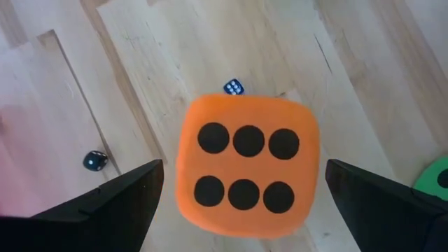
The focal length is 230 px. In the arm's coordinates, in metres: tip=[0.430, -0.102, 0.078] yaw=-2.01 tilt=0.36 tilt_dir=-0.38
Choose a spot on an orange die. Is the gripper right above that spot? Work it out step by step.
Orange die: pixel (246, 164)
Where the gripper would land: (245, 164)
Error right in the image ≈ 0.001 m
Error up in the image ≈ 0.000 m
Image right, in the arm's axes = (cos(yaw), sin(yaw)) = (cos(-2.01), sin(-2.01)) = (-0.425, -0.905)
Image up, in the arm's axes = (-sin(yaw), cos(yaw)) = (0.905, -0.425)
Move = error right × image right + error up × image up = 0.001 × (-0.425, -0.905) + 0.000 × (0.905, -0.425) = (0.000, -0.001) m
Goal = tip + move = (0.430, -0.102) + (0.000, -0.001) = (0.430, -0.103) m
Length of the move = √(0.000² + (-0.001)²) = 0.001 m
Lined up (within 0.02 m)? 0.001 < 0.02, so yes
